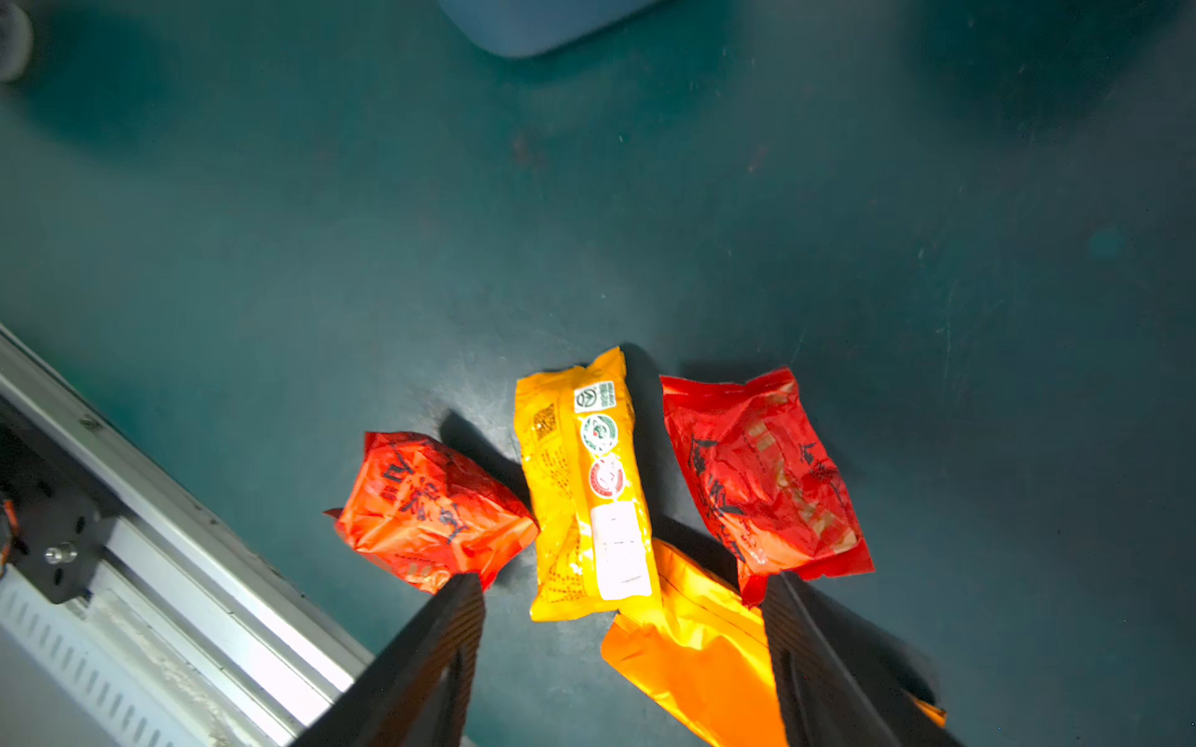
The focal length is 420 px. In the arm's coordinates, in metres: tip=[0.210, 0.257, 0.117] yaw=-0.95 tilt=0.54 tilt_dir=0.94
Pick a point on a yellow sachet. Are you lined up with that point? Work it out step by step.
Yellow sachet: pixel (585, 484)
Spot straight below the gripper: (648, 515)
Error right in the image ≈ -0.025 m
Error up in the image ≈ 0.011 m
Image right, in the arm's axes = (cos(yaw), sin(yaw)) = (cos(-0.95), sin(-0.95)) = (0.582, -0.813)
Image up, in the arm's axes = (-sin(yaw), cos(yaw)) = (0.813, 0.582)
Move = error right × image right + error up × image up = -0.025 × (0.582, -0.813) + 0.011 × (0.813, 0.582) = (-0.006, 0.027) m
Goal = tip + move = (0.210, 0.257) + (-0.006, 0.027) = (0.204, 0.284) m
Distance to move = √((-0.006)² + 0.027²) = 0.028 m
Lined up (within 0.02 m)? 0.028 ≥ 0.02, so no
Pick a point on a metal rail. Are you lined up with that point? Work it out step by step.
Metal rail: pixel (162, 518)
Spot straight below the gripper: (648, 515)
Error right in the image ≈ -0.288 m
Error up in the image ≈ -0.025 m
Image right, in the arm's axes = (cos(yaw), sin(yaw)) = (cos(-0.95), sin(-0.95)) = (0.582, -0.813)
Image up, in the arm's axes = (-sin(yaw), cos(yaw)) = (0.813, 0.582)
Move = error right × image right + error up × image up = -0.288 × (0.582, -0.813) + (-0.025) × (0.813, 0.582) = (-0.188, 0.220) m
Goal = tip + move = (0.210, 0.257) + (-0.188, 0.220) = (0.022, 0.477) m
Distance to move = √((-0.188)² + 0.220²) = 0.289 m
Lined up (within 0.02 m)? 0.289 ≥ 0.02, so no
